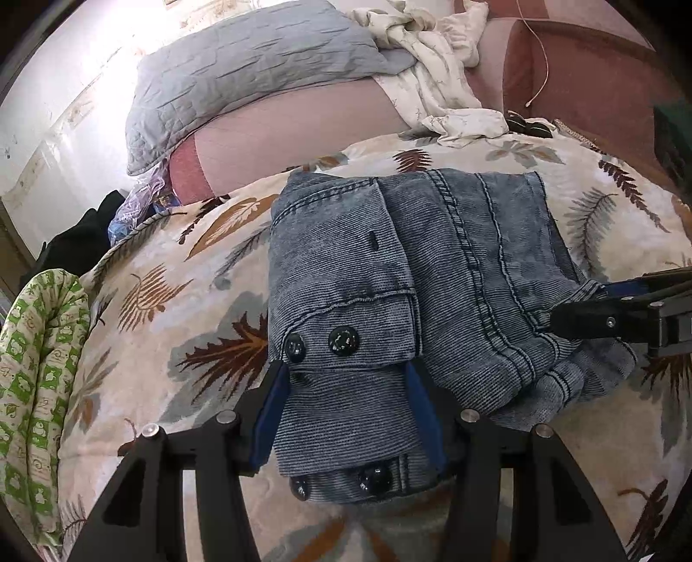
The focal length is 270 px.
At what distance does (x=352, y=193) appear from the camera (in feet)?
0.522

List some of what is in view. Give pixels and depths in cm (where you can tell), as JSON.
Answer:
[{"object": "leaf-patterned blanket", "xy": [181, 303], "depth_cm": 26.9}, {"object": "grey pillow", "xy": [242, 73]}]

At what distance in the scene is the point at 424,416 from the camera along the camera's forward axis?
0.273ft

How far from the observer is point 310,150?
462 millimetres

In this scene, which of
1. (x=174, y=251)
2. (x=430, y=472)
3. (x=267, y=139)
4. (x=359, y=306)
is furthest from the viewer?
(x=267, y=139)

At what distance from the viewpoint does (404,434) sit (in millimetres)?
97

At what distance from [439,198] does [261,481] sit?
0.670ft

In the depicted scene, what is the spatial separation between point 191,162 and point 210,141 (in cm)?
6.0

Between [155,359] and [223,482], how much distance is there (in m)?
0.237

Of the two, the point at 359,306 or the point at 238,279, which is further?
the point at 238,279

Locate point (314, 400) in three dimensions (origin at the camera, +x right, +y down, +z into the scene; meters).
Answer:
(-0.013, 0.045, 0.111)

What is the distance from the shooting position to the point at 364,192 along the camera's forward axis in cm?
15.5

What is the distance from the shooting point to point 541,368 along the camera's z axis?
0.312 ft

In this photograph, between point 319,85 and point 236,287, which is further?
point 319,85

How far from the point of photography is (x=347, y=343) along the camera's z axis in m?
0.118

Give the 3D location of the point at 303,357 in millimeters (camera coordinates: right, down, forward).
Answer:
(-19, 28, 120)

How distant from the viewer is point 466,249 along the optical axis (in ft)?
0.443

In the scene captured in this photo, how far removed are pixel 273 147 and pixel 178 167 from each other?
0.723 feet
